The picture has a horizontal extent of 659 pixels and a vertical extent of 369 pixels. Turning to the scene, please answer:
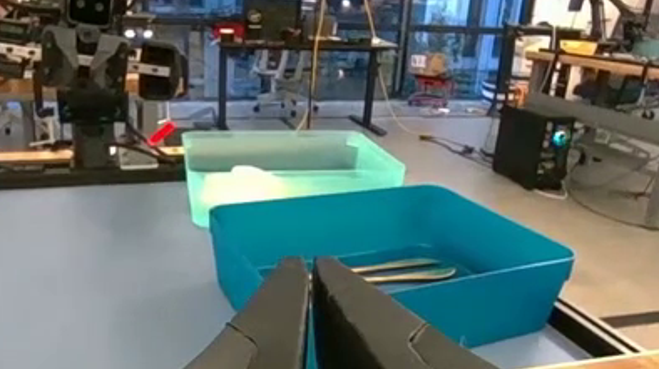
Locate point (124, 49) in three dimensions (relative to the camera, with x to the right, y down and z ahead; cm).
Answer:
(-20.3, -13.4, 52.0)

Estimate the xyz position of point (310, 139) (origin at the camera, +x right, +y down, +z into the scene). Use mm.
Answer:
(-30, -64, 780)

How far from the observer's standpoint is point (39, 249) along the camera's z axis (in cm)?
49.7

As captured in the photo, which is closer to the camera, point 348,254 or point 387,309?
point 387,309

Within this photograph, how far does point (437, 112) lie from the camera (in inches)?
215.43

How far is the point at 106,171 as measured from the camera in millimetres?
690

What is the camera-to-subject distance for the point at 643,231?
124.28 inches

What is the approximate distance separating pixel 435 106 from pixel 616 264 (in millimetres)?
2990

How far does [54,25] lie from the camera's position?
0.502 metres

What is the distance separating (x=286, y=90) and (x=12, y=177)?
4690 millimetres

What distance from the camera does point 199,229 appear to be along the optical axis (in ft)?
1.901

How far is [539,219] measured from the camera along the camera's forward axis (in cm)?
318.0

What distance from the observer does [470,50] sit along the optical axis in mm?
5289

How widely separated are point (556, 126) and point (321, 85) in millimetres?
2310

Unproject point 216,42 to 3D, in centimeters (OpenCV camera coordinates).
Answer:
(-91.4, -113.8, 429.7)

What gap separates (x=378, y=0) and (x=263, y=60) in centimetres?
112.4

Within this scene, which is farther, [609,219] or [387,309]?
[609,219]

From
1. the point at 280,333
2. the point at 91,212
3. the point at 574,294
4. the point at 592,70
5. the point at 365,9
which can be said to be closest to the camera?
the point at 280,333

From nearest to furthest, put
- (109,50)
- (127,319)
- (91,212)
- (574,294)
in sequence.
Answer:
(127,319) → (109,50) → (91,212) → (574,294)

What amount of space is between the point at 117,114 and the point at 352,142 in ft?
1.072

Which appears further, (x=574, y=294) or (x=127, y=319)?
(x=574, y=294)

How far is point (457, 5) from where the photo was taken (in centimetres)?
504.8

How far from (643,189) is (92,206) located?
3.882 m
